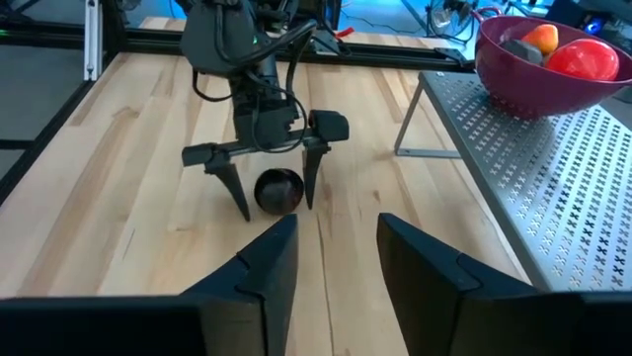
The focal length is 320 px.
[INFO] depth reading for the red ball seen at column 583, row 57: 289 mm.
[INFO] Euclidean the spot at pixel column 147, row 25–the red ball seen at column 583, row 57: 797 mm.
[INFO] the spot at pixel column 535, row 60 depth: 318 mm.
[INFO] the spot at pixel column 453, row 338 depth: 62 mm.
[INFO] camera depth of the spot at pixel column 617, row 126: 373 mm.
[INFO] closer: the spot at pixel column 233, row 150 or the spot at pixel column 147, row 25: The spot at pixel column 233, row 150.
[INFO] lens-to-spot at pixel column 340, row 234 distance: 390 mm.
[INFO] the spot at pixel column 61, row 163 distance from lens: 421 mm.
